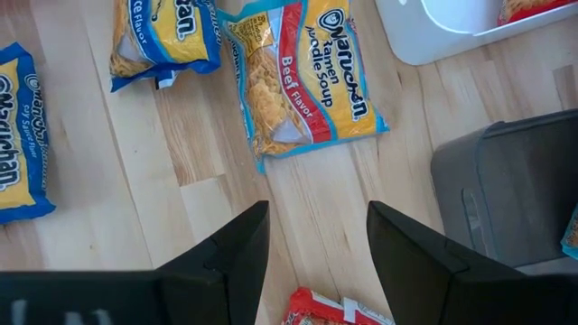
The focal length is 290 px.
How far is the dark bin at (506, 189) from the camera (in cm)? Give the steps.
Actual size ≈ 12.6 cm
Edge pixels: (501, 121), (524, 264)
Size in the image = √((524 - 501)² + (264 - 121)²) = 145 px
Depth = focal length · actual size / size in the image = 290 · 12.6 / 145 = 25.2 cm
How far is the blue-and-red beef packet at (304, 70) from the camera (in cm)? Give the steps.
Actual size ≈ 10.5 cm
Edge pixels: (239, 91), (359, 53)
Size in the image = √((359 - 239)² + (91 - 53)²) = 126 px
Depth = focal length · actual size / size in the image = 290 · 10.5 / 126 = 24.2 cm
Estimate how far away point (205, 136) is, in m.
0.265
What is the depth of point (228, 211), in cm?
26.2
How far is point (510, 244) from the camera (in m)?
0.251
